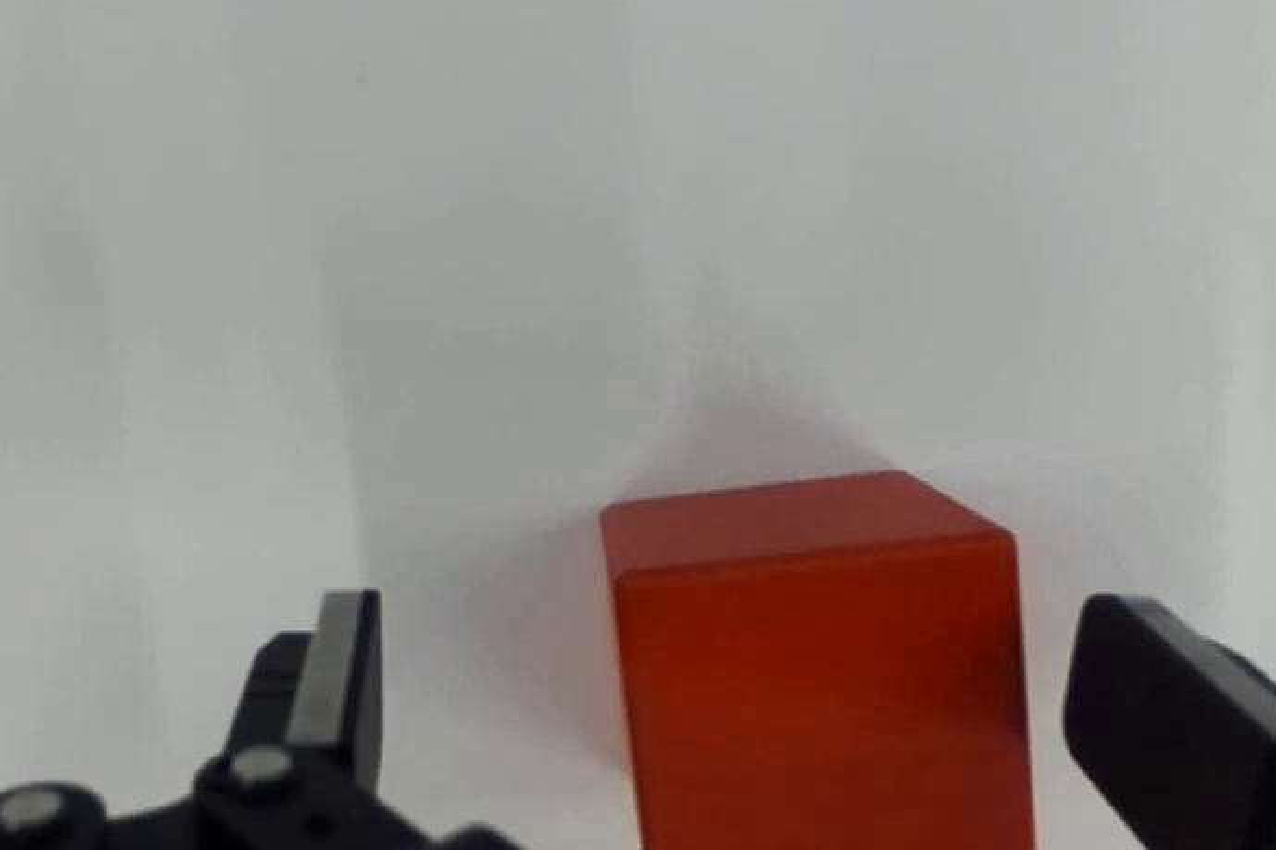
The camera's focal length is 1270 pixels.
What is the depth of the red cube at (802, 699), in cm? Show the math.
Actual size ~ 5.0 cm
Endpoints: (623, 715), (1025, 680)
Size in the image = sqrt((1025 - 623)**2 + (715 - 680)**2) = 404 px
Depth = focal length * actual size / size in the image = 1270 * 5.0 / 404 = 15.7 cm
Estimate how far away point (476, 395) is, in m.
0.206
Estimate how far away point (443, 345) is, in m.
0.205
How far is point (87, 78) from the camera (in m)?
0.201
